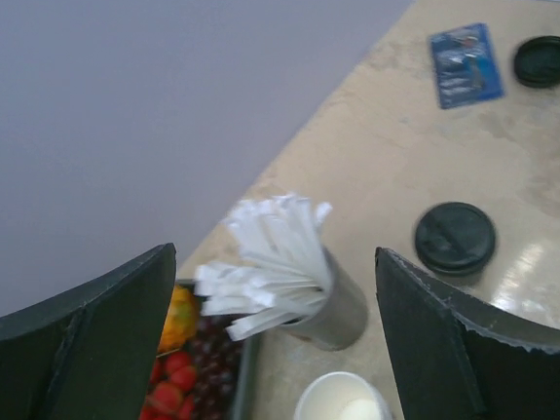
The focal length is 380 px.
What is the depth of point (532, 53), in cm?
62.0
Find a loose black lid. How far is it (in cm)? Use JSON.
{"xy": [546, 60], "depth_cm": 60.1}
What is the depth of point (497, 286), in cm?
48.5
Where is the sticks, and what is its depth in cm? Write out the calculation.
Position in the image: (274, 266)
Endpoints: (262, 201), (264, 331)
Size in the image = sqrt((264 - 262)^2 + (331 - 201)^2) = 130 px
Real size: about 13.7 cm
Distance from the camera = focal length * real size / size in the image = 380 * 13.7 / 130 = 40.0 cm
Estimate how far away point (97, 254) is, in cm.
58.8
